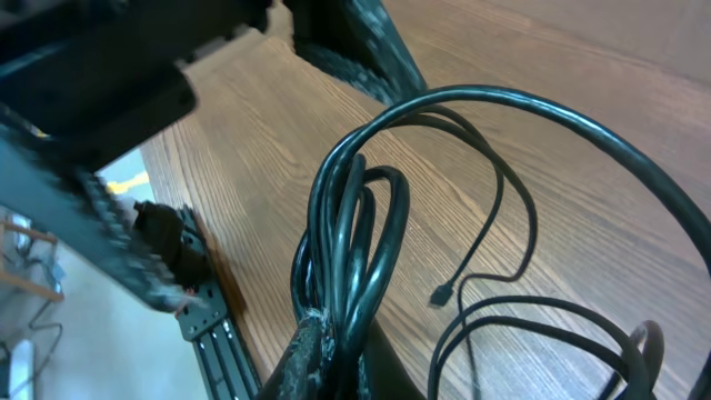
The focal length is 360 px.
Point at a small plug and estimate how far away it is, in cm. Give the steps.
Location: (440, 296)
Edges: (434, 305), (449, 283)
Size in the image = √((449 - 434)² + (305 - 283)²) = 27 px
Physical size ≈ 3.3 cm
Depth = focal length · physical size / size in the image = 360 · 3.3 / 27 = 44.0 cm
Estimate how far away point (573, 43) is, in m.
0.634
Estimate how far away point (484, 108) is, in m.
0.603
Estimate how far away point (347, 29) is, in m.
0.136
